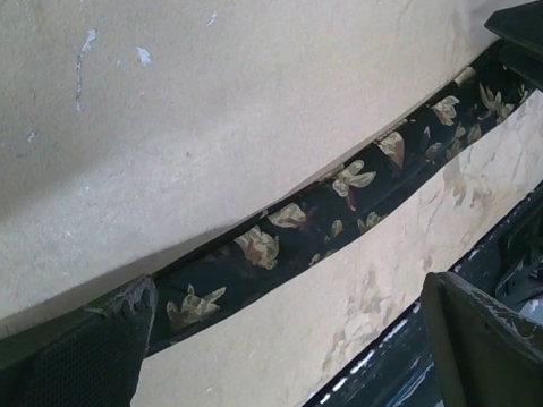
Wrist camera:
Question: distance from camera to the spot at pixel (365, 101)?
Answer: about 11.6 inches

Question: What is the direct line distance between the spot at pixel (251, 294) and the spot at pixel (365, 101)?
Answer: about 5.3 inches

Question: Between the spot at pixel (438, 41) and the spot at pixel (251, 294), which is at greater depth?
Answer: the spot at pixel (438, 41)

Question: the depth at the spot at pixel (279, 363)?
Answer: about 11.5 inches

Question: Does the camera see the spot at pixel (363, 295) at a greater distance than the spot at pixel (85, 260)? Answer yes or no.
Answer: yes

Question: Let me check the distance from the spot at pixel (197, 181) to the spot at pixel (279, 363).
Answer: about 5.0 inches

